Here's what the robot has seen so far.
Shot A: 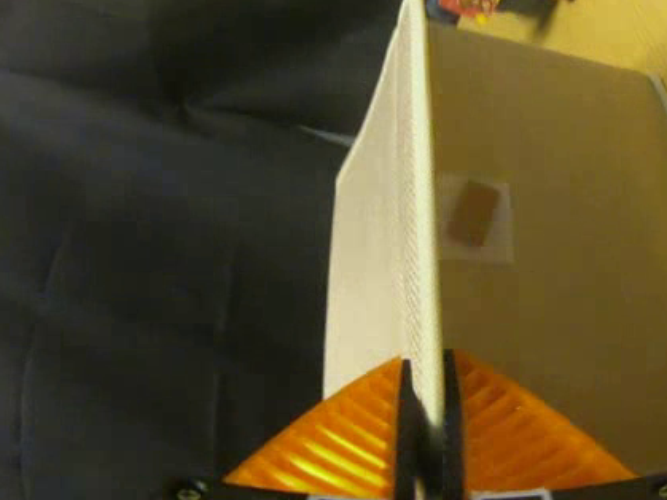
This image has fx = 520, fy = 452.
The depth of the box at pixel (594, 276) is 18 cm.
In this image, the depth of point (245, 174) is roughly 99 cm.
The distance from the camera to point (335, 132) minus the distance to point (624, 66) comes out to 76 cm.
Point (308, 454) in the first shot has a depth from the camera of 10 cm.
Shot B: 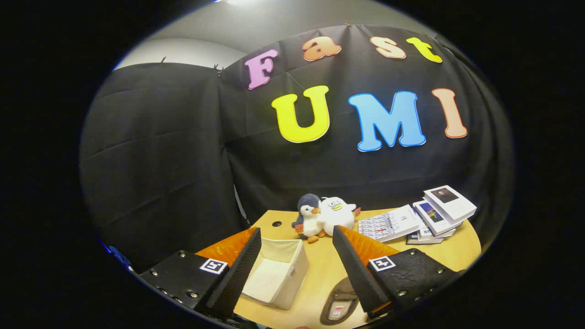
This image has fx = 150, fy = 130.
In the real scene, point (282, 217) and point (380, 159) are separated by 63 cm, point to point.
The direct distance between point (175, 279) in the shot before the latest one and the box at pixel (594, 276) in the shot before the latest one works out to 80 cm.
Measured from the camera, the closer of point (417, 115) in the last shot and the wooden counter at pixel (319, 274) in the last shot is the wooden counter at pixel (319, 274) in the last shot.
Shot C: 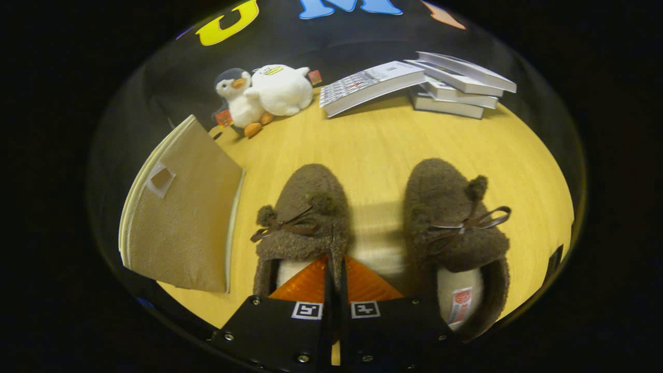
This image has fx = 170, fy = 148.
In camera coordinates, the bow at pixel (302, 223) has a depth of 15 cm.
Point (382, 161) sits 23 cm from the camera.
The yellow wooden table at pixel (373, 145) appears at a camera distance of 25 cm.
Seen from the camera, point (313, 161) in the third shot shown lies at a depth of 27 cm.
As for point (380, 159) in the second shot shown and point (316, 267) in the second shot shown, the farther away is point (380, 159) in the second shot shown.
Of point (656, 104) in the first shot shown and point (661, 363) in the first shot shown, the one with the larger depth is point (656, 104) in the first shot shown.
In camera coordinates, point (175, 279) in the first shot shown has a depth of 89 cm.
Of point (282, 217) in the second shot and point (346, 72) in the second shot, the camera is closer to point (346, 72) in the second shot.
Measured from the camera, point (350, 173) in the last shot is 24 cm away.
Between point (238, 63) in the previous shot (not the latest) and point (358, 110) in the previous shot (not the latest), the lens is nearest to point (358, 110) in the previous shot (not the latest).
